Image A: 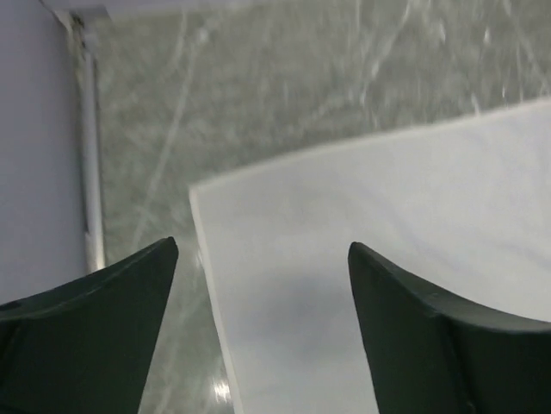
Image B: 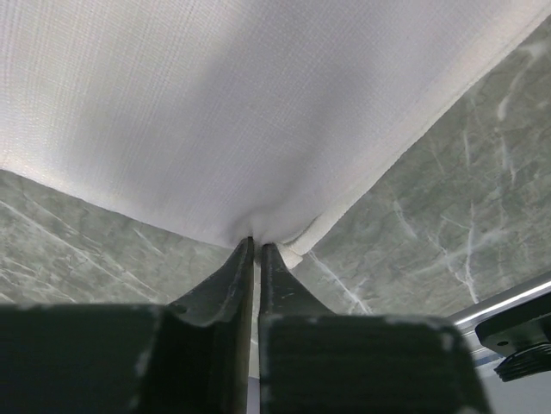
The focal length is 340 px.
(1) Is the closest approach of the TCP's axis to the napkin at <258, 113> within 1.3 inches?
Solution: no
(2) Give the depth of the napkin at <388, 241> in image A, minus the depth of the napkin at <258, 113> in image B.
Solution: 10.9 inches
